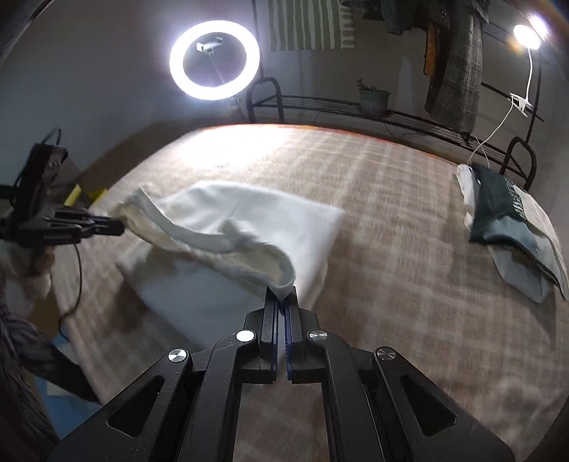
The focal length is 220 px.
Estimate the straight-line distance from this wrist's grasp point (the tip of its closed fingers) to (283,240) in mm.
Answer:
83

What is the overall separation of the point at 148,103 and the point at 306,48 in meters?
2.07

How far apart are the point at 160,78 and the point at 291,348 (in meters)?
2.83

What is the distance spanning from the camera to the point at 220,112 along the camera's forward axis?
1712 mm

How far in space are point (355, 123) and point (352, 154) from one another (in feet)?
3.35

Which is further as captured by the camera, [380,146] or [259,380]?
[380,146]

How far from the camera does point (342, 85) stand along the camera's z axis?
1.12 m

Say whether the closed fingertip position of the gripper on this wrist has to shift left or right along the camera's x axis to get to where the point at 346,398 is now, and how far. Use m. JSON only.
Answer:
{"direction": "right", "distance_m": 0.017}

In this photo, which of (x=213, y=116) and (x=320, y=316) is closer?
(x=320, y=316)

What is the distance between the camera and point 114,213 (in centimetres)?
22.0

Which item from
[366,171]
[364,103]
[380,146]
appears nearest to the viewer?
[366,171]

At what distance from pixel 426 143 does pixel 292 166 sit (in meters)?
1.14

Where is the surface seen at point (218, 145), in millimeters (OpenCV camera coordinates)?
(-148, -216, 478)

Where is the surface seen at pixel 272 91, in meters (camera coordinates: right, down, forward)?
(-0.052, -0.933, 1.193)

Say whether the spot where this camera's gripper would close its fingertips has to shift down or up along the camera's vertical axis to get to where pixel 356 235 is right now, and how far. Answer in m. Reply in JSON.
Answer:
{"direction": "up", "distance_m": 0.037}

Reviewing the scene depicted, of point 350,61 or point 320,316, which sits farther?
point 350,61

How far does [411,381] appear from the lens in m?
0.05

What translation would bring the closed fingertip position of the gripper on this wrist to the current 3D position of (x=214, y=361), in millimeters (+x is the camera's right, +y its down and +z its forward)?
(-23, 5, -67)

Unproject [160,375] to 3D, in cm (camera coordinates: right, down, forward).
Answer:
(-3.9, 4.6, 5.3)

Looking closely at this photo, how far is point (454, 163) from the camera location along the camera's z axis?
1.133 ft

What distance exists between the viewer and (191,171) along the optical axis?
1.314 feet

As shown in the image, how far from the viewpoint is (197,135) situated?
592mm

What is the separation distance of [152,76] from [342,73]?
6.751ft

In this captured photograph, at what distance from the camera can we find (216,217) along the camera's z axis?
0.792 ft

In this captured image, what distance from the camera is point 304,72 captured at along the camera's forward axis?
116.5cm

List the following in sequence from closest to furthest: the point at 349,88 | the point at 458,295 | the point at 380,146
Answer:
the point at 458,295
the point at 380,146
the point at 349,88

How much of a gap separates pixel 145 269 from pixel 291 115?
1.48 meters
